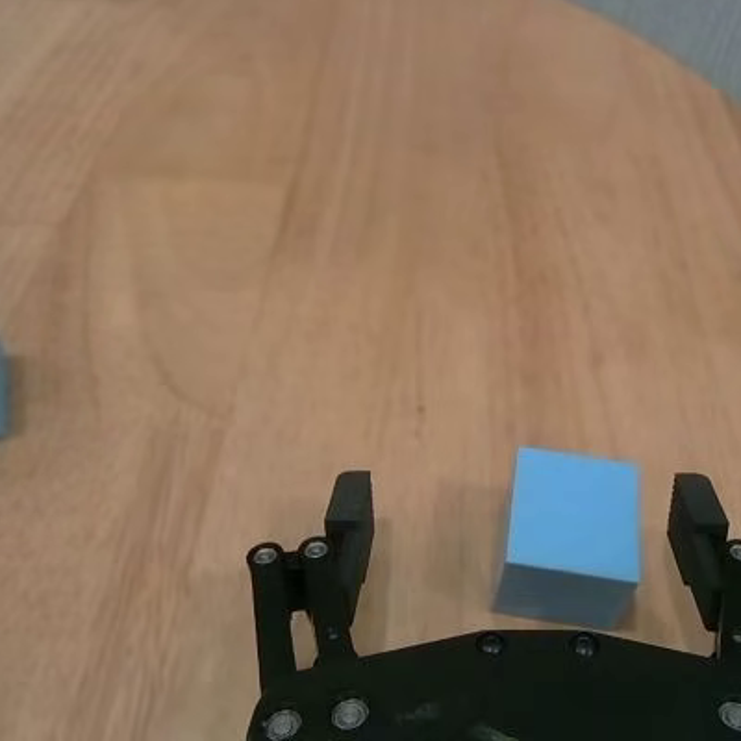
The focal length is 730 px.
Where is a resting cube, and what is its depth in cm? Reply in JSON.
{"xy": [571, 565], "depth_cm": 15.9}
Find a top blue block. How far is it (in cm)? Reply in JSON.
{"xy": [575, 501], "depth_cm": 17.0}
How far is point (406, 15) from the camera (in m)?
0.386
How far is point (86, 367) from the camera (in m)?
0.218
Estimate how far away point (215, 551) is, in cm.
18.5
